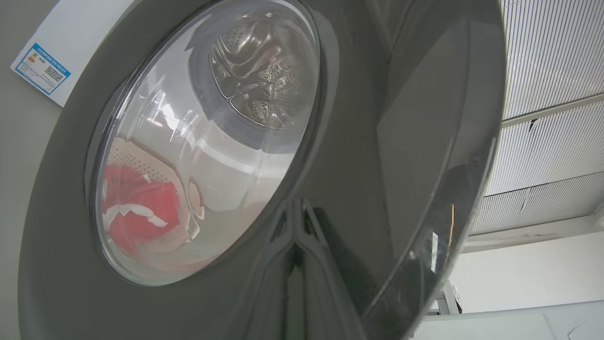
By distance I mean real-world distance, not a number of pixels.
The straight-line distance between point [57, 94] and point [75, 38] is 17.2 cm.
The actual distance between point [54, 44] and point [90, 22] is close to 10.0 cm.
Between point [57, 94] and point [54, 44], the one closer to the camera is point [54, 44].
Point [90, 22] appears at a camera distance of 33.5 cm.
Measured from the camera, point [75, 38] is 35.5 cm away.
